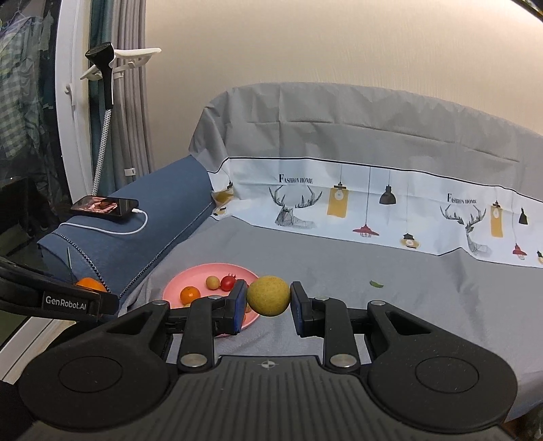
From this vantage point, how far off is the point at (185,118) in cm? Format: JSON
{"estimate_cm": 106.7}
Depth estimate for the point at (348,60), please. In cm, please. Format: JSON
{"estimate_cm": 78.7}
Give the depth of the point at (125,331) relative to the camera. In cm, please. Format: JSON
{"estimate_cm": 7.2}
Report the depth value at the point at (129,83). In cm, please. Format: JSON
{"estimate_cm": 89.5}
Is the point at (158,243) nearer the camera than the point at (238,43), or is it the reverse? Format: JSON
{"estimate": "point at (158,243)"}
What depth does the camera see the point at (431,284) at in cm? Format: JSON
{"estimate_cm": 50.8}
